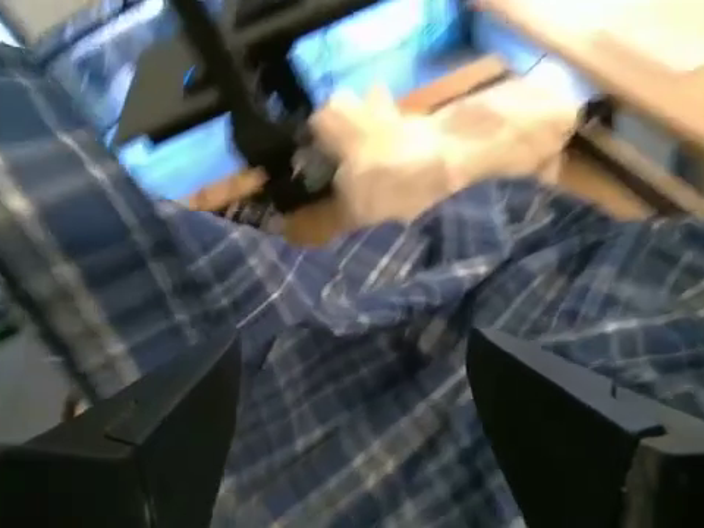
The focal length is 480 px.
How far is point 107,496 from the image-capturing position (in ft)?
0.16

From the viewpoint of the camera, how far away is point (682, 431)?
0.06 m

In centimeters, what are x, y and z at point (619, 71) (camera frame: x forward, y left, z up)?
(70.5, -37.8, 27.4)

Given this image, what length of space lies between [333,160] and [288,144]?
0.343 ft

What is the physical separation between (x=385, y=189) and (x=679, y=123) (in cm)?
35.9

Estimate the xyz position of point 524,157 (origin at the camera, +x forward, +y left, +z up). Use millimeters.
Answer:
(563, -196, 122)

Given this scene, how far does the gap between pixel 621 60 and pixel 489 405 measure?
78.8 cm

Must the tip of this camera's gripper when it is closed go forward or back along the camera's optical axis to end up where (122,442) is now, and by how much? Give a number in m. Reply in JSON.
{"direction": "back", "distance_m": 0.053}

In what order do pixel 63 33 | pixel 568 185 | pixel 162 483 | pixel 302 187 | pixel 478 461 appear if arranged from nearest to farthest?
pixel 162 483 < pixel 478 461 < pixel 568 185 < pixel 302 187 < pixel 63 33

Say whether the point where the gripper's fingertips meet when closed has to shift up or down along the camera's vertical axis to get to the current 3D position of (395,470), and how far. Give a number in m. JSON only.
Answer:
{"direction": "down", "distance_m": 0.136}

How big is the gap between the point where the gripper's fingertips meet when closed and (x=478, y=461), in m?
0.28

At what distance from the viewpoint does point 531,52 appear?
885 millimetres

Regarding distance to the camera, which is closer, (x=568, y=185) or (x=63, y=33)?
(x=568, y=185)

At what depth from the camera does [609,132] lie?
2.040 ft

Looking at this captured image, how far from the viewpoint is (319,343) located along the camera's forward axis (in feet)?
1.47

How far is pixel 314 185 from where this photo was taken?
2.360ft

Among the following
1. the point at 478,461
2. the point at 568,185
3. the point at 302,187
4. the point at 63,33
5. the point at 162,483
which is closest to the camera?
the point at 162,483

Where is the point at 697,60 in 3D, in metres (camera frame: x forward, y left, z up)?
(0.665, -0.455, 0.269)

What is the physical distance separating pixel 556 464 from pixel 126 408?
2.59 inches

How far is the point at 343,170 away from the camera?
67.1 centimetres

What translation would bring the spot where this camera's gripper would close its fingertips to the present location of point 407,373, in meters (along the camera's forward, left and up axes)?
(0.293, -0.044, -0.072)

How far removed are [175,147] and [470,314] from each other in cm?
85.8

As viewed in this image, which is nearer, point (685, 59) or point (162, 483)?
point (162, 483)

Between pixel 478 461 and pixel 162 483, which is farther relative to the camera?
pixel 478 461

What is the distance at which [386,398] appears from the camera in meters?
0.40

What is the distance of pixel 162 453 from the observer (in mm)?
63

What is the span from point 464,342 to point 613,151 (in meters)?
0.35
